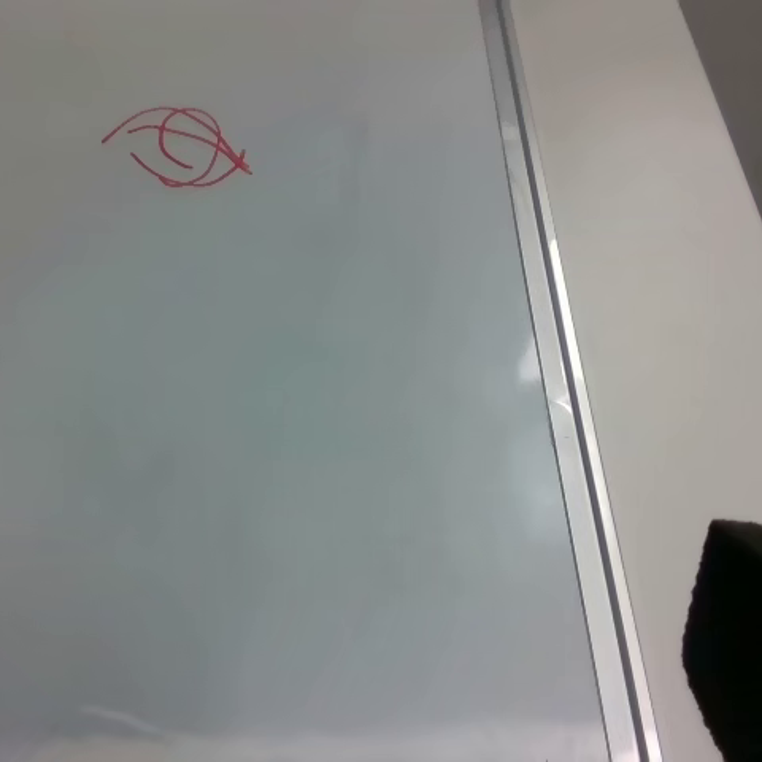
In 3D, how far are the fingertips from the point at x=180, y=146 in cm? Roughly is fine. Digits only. 41
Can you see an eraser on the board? No, there's no eraser in view on the board.
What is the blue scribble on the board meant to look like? The scribble is red, not blue, and it looks roughly like an eye.
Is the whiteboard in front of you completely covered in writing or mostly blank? Mostly blank
